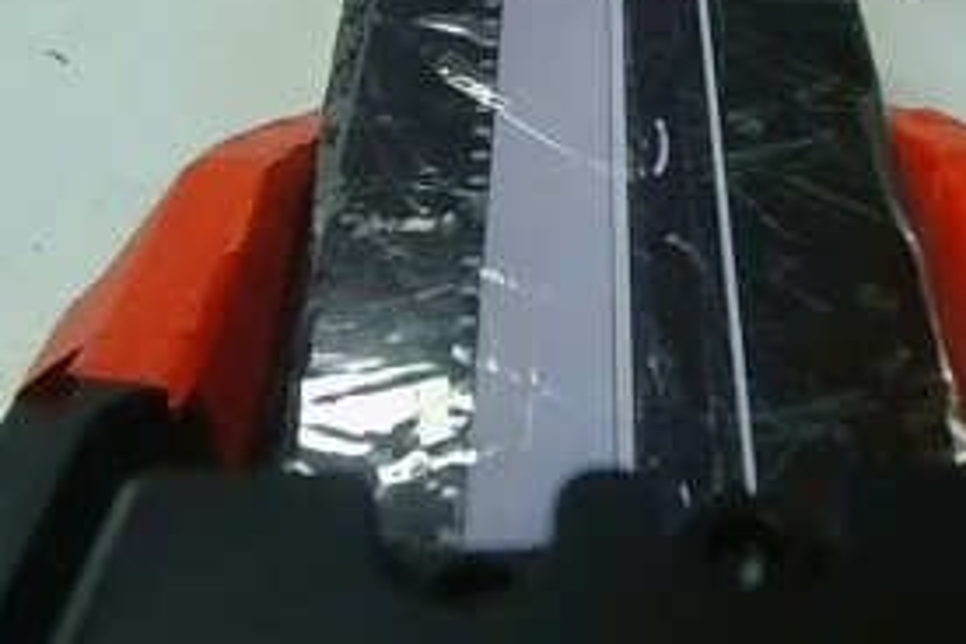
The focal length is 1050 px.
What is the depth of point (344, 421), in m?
0.090
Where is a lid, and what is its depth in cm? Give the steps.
Pixel: (614, 173)
Edge pixels: (316, 173), (890, 173)
Span in the image = 890 - 316 = 574 px
Physical span ≈ 5.8 cm
Depth = focal length * physical span / span in the image = 1050 * 5.8 / 574 = 10.6 cm
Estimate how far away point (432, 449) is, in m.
0.089
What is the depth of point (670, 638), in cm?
5.2
